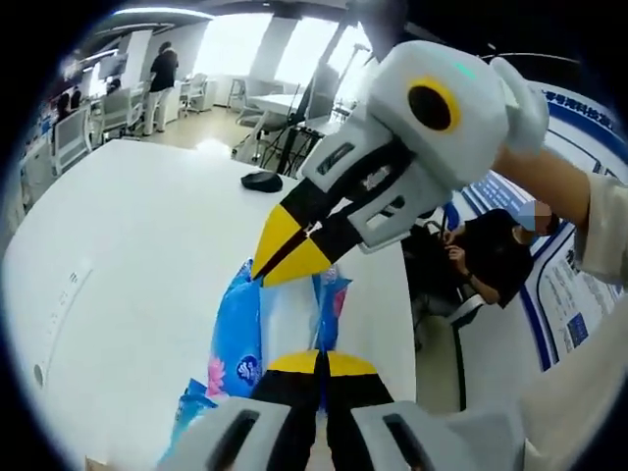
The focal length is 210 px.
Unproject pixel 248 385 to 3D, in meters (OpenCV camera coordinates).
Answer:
(-0.045, 0.077, 0.100)

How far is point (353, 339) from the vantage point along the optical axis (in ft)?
0.942

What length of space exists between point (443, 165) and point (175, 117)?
4.020 metres

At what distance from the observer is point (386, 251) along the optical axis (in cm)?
45.5

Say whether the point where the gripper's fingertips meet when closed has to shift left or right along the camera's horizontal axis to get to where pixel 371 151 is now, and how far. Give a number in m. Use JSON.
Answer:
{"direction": "right", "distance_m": 0.030}

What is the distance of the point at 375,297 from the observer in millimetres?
354

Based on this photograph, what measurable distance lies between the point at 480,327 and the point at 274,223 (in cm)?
171.8

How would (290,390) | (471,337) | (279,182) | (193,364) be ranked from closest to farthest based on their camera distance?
(290,390)
(193,364)
(279,182)
(471,337)

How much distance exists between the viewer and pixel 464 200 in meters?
1.692

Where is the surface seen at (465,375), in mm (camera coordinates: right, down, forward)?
(1068, 900, 1088)

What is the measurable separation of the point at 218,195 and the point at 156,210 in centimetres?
13.9

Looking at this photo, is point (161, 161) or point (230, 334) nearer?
point (230, 334)

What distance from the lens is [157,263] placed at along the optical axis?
241 mm

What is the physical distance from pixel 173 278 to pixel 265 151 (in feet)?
6.983

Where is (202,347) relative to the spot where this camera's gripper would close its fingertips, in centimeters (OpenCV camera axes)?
(-14.4, 6.2, 7.8)

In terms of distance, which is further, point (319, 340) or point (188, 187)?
point (188, 187)

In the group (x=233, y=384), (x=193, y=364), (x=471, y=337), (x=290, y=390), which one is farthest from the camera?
(x=471, y=337)

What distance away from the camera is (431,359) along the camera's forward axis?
117.6 cm

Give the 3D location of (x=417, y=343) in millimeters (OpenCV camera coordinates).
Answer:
(639, 600, 1216)

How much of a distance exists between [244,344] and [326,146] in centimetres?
12.8

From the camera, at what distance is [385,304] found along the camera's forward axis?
1.153 ft

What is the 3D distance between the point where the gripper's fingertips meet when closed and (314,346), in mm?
8

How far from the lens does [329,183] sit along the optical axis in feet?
0.359

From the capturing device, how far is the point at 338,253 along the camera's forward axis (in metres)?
0.112

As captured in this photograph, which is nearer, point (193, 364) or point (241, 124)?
point (193, 364)

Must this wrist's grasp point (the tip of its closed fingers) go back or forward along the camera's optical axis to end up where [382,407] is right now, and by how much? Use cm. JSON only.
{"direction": "back", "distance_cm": 7.2}

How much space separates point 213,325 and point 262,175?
0.355m
